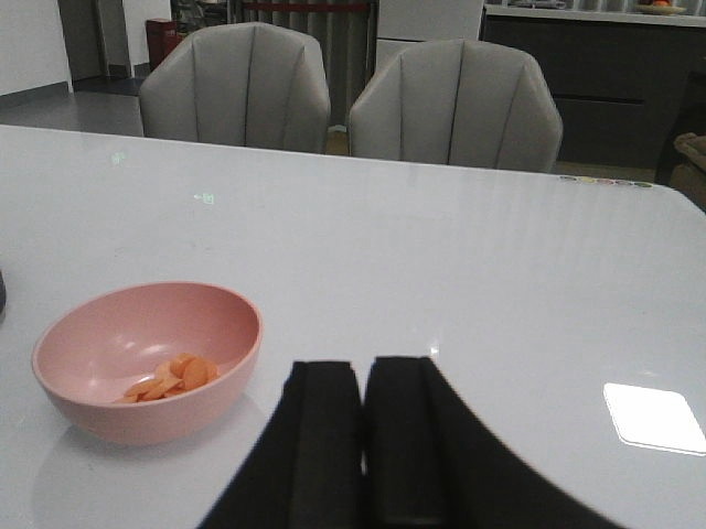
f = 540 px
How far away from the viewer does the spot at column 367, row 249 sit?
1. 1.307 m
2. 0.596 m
2
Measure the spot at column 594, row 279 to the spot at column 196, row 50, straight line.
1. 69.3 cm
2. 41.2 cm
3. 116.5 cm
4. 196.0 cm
3
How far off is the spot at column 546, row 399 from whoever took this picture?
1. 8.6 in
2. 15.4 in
2
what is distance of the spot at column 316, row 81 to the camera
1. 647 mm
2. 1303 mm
2
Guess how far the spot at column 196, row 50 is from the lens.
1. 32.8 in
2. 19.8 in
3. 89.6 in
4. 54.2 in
4
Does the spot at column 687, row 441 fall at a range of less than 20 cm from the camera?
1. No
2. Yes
1
